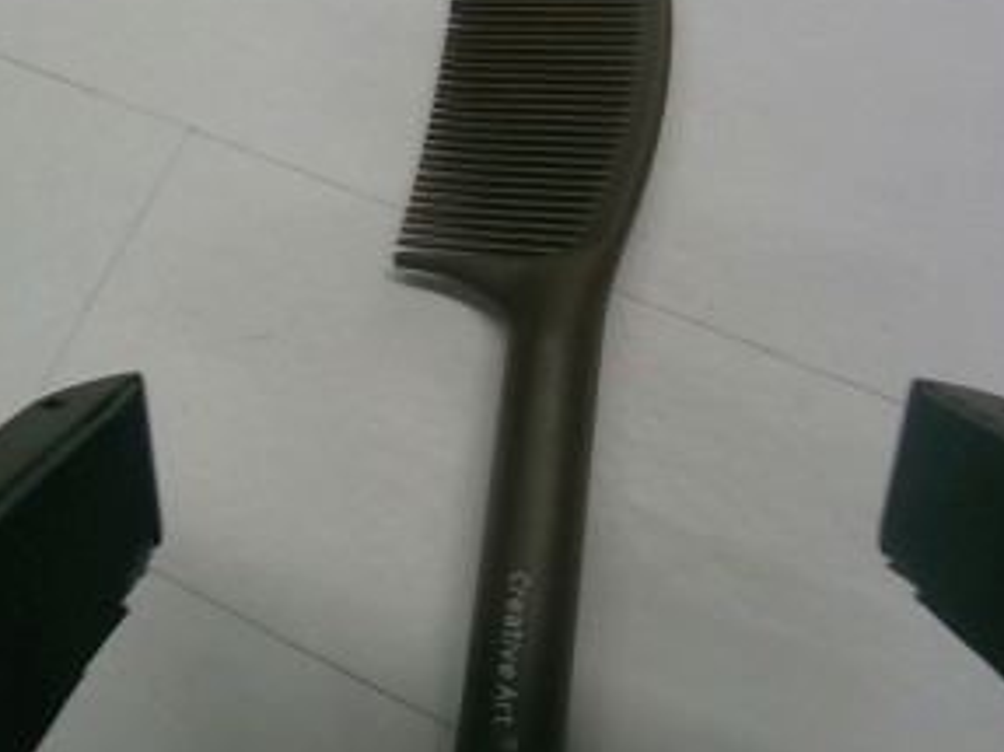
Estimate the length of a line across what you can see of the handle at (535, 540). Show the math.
Physical size ≈ 1.8 cm
Edge pixels: (484, 536), (582, 545)
Apparent size = √((582 - 484)² + (545 - 536)²) = 98 px
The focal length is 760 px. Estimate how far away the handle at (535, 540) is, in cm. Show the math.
Distance from the camera = focal length · physical size / apparent size = 760 · 1.8 / 98 = 14.0 cm
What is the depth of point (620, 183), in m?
0.161
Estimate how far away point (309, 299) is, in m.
0.169
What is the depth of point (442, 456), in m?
0.158
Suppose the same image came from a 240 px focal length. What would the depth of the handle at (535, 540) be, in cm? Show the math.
Distance from the camera = focal length · physical size / apparent size = 240 · 1.8 / 98 = 4.4 cm
